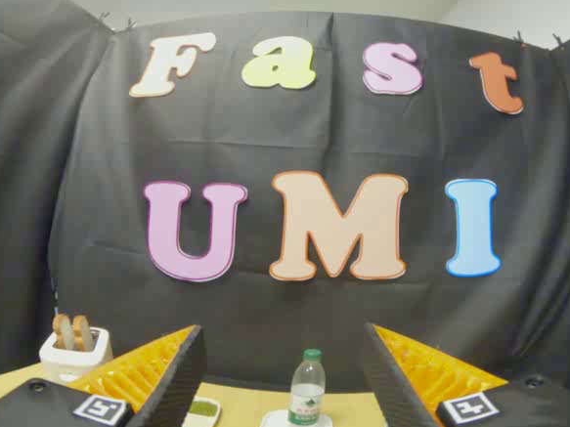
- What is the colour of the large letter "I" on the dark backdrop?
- The letter "I" is blue.
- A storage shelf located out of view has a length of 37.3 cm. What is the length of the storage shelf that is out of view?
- The storage shelf is 37.3 cm long.
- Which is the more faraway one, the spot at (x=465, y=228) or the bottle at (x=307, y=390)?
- The spot at (x=465, y=228), by depth.
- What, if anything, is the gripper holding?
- The gripper is not holding anything.
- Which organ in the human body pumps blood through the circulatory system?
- The heart
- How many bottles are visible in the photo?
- One bottle
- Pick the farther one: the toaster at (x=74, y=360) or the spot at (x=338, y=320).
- The spot at (x=338, y=320) is deeper.
